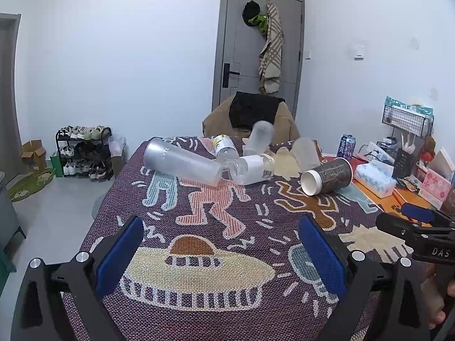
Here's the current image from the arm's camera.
Give the true size of the bottle @ (255, 168) along its longest axis.
Options: 11.7 cm | 6.5 cm | 37.9 cm | 21.1 cm
Answer: 11.7 cm
9 cm wide hole, the bottle @ (255, 168) pass or not
Options: No | Yes
Answer: Yes
Is the width of the frosted cup @ (162, 156) above 4.1 cm?
Options: Yes | No
Answer: Yes
How far apart, point to point, are the patterned cloth @ (220, 286) and the black garment @ (248, 108)?
Options: 22.9 cm | 38.2 cm | 63.8 cm | 106.4 cm
Answer: 106.4 cm
I'd like the distance from the camera to the black garment @ (248, 108).
Options: 50.8 cm | 33.8 cm | 114.8 cm | 76.4 cm
Answer: 114.8 cm
